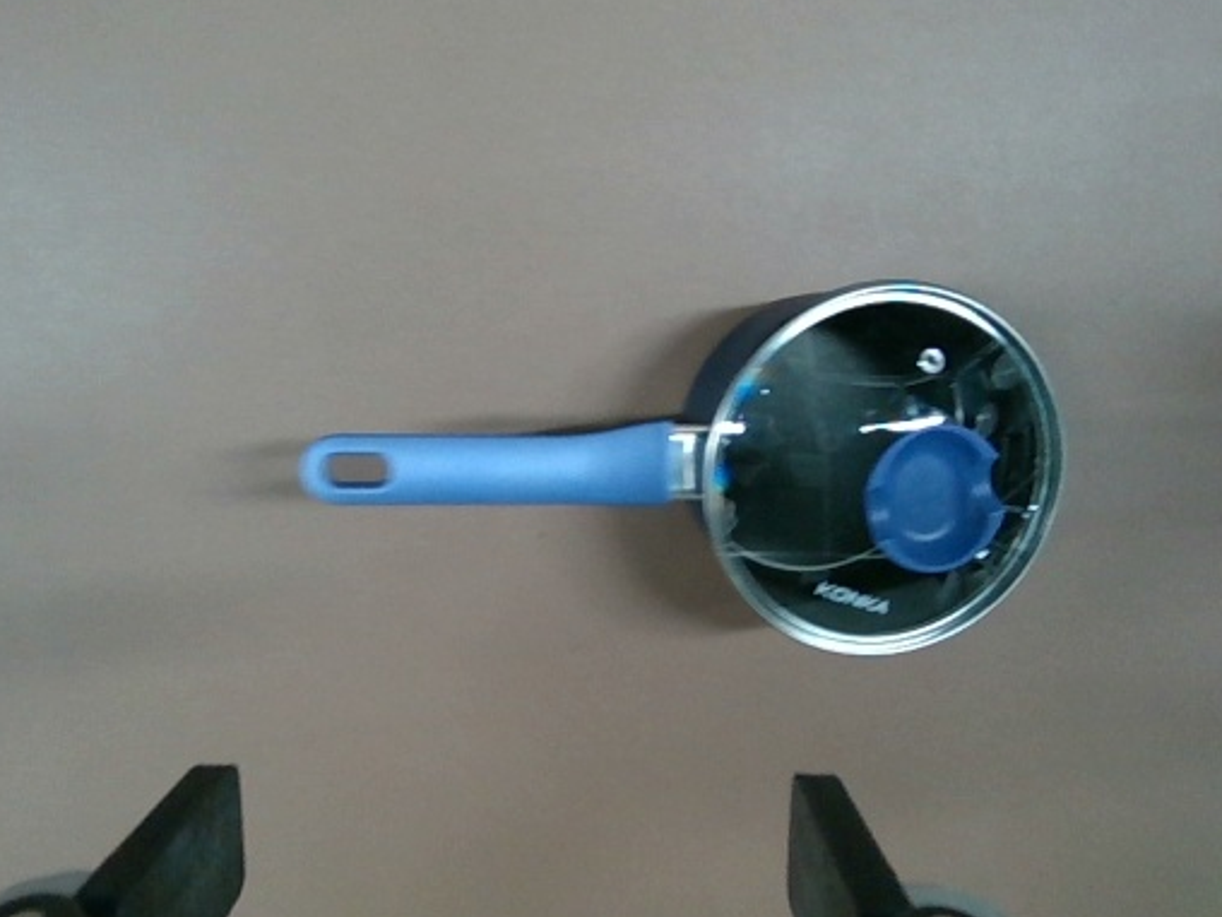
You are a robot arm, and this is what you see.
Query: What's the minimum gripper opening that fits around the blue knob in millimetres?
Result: 57
